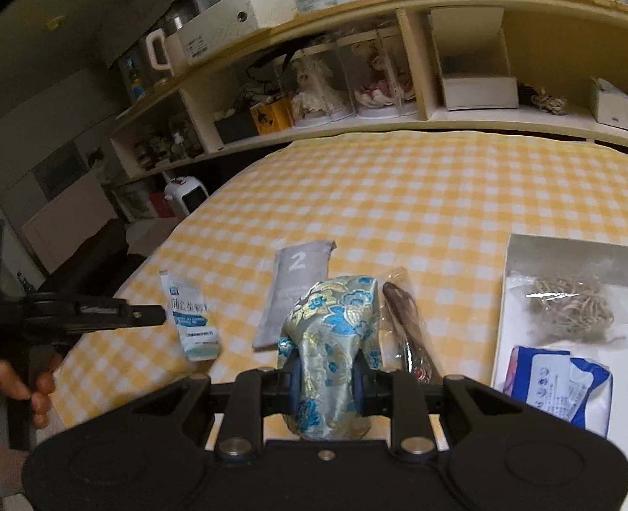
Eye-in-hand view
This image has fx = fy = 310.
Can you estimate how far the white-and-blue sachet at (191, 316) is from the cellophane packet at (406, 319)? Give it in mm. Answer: 207 mm
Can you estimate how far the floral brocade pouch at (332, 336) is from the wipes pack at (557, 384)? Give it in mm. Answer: 161 mm
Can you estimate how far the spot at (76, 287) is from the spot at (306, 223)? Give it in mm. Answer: 631 mm
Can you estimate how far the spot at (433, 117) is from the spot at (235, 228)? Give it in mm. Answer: 472 mm
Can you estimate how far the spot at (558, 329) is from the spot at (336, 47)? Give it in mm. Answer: 780 mm
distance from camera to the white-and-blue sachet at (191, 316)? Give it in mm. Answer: 289 mm
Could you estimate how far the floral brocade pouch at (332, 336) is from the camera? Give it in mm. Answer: 112 mm
